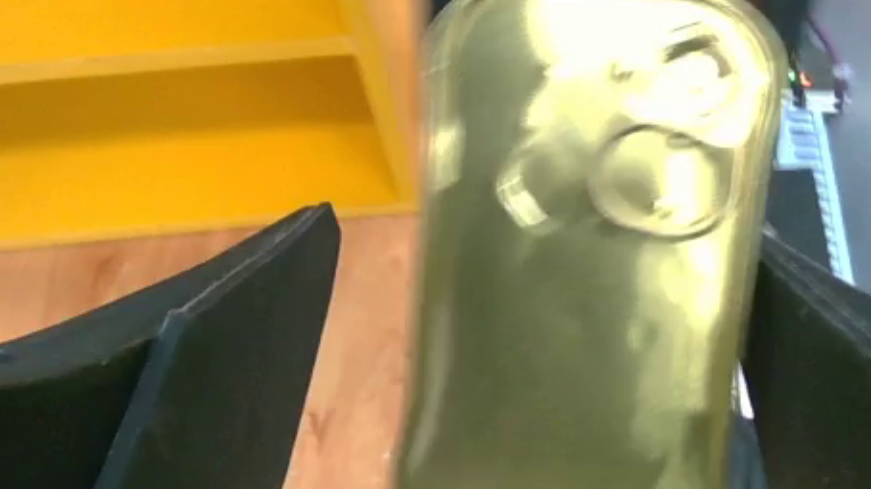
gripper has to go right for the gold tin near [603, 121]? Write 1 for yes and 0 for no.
1
